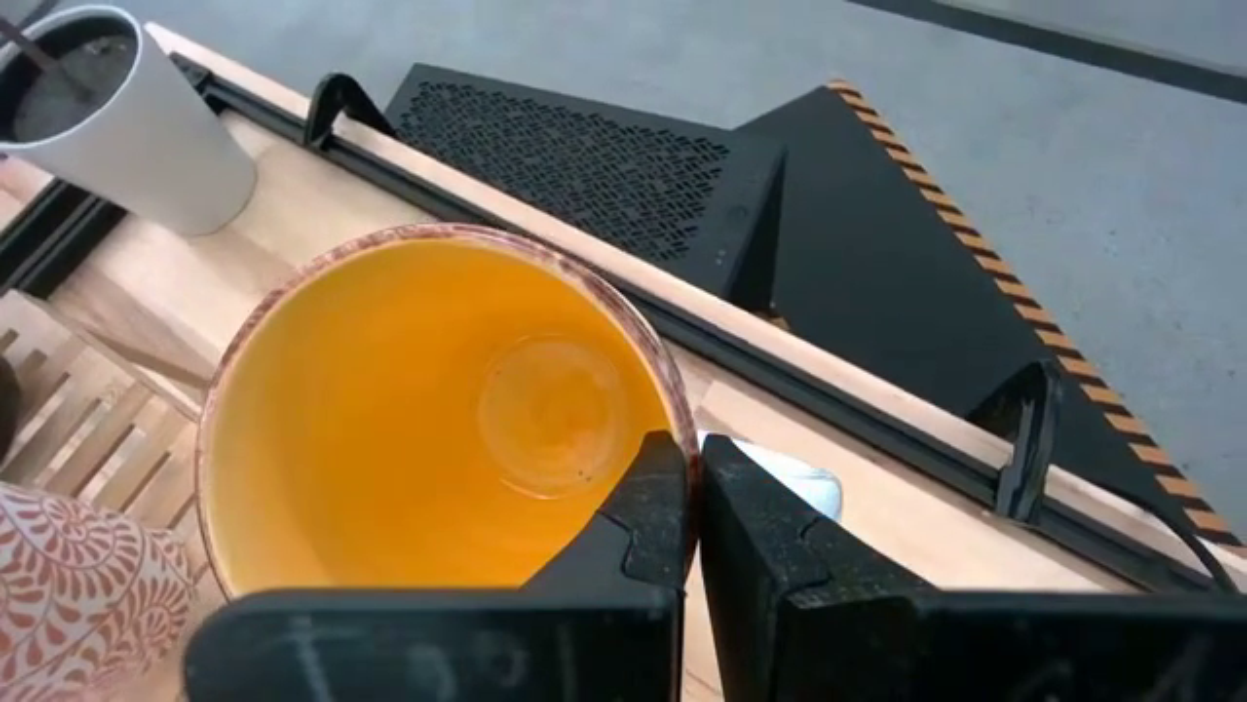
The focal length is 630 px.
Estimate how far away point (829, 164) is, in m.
1.458
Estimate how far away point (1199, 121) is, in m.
1.408
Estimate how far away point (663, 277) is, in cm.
46.4
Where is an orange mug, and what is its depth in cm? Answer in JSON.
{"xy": [449, 383], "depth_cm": 14.5}
